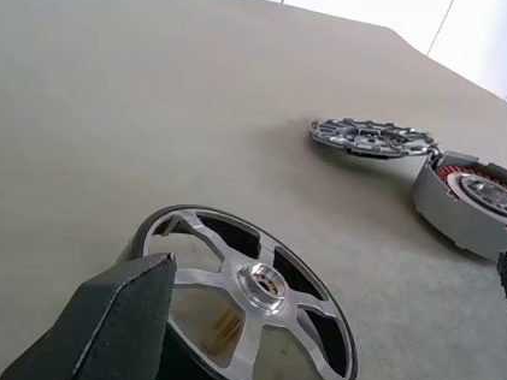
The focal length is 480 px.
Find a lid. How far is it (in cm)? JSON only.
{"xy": [369, 138], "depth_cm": 31.8}
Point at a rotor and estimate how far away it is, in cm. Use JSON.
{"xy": [247, 321], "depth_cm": 13.2}
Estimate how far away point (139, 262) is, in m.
0.09
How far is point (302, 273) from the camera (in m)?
0.17
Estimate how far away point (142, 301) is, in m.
0.08
